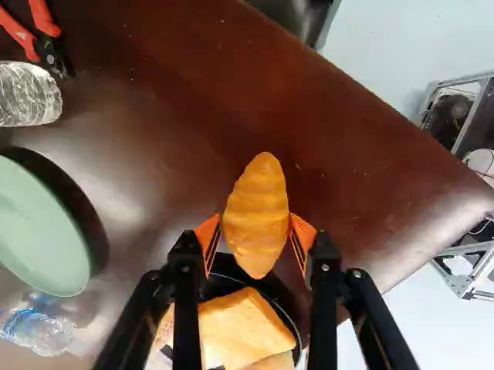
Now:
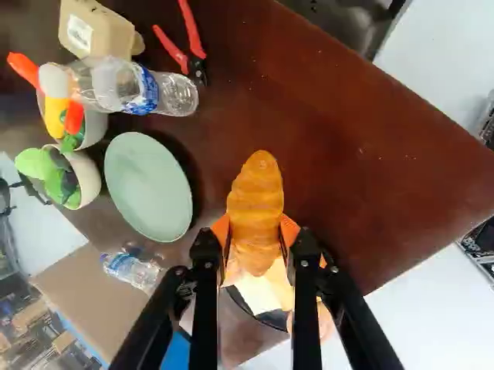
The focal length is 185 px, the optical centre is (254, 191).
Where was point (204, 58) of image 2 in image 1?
[57, 36]
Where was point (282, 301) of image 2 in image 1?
[226, 359]
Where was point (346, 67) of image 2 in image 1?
[263, 45]
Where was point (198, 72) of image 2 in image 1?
[50, 56]
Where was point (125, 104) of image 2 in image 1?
out of view
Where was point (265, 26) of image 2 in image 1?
out of view
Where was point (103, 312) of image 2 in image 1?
out of view
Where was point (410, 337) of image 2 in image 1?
hidden
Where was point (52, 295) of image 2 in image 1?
out of view
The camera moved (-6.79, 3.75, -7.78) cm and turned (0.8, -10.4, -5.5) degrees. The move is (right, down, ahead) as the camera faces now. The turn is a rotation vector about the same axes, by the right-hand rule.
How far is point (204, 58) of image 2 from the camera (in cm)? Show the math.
In image 1: (57, 36)
Lens distortion: too large to triangulate
Depth by eye ≈ 28.0 cm
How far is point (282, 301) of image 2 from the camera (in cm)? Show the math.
In image 1: (226, 359)
Lens distortion: small
With the camera's turn undone = (226, 359) rotated by (-0.8, 10.4, 5.5) degrees = (244, 359)
Parallax in y = 359 − 301 = 58 px
Pixels from centre = 359 − 191 = 168 px
Depth = (focal length × move down − pixels from centre × move ahead) / parallax = (185 × 3.75 − 168 × (-7.78)) / 58 = (693.75 − (-1307.04)) / 58 = 2000.79 / 58 = 34.5 cm
